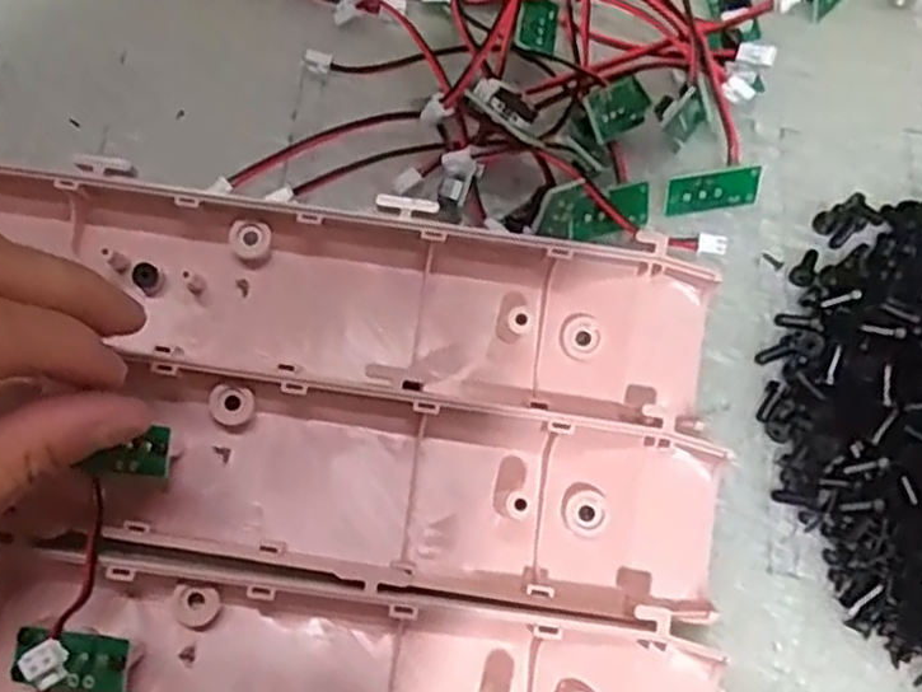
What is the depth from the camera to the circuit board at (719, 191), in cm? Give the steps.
Edges: (665, 198), (759, 183)
Physical size parallel to the image plane ≈ 3.0 cm
Apparent size = √((759 − 665)² + (198 − 183)²) = 95 px
Focal length ≈ 900 px
Distance = focal length × physical size / apparent size = 900 × 3.0 / 95 = 28.4 cm
